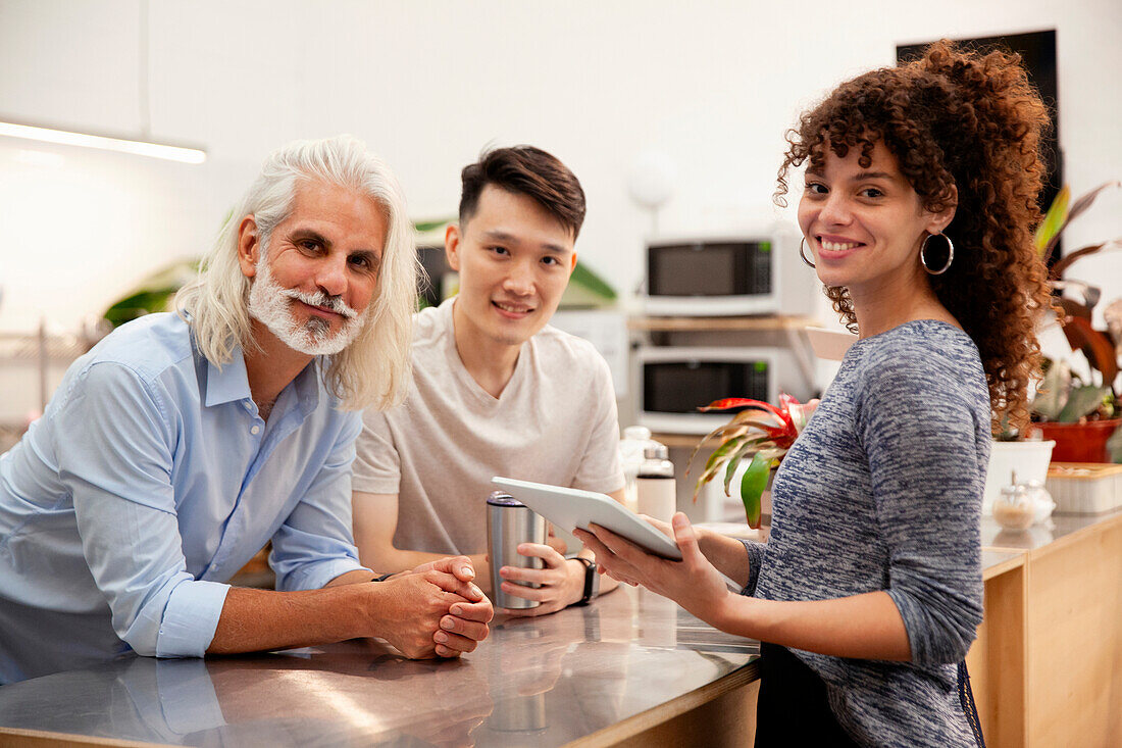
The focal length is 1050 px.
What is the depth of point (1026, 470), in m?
2.18
